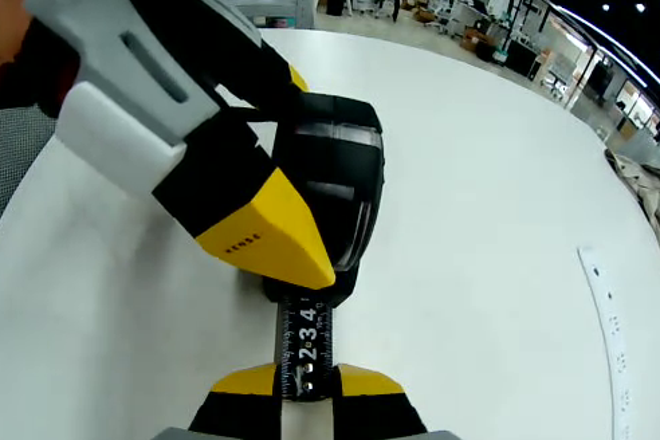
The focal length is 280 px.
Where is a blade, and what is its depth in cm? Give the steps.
Position in the image: (307, 336)
Edge pixels: (275, 350), (332, 350)
Size in pixels = 332 - 275 = 57 px
Real size ≈ 2.4 cm
Depth = focal length * real size / size in pixels = 280 * 2.4 / 57 = 11.8 cm
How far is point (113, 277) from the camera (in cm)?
14.0
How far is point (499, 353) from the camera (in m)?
0.14
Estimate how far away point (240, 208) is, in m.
0.07
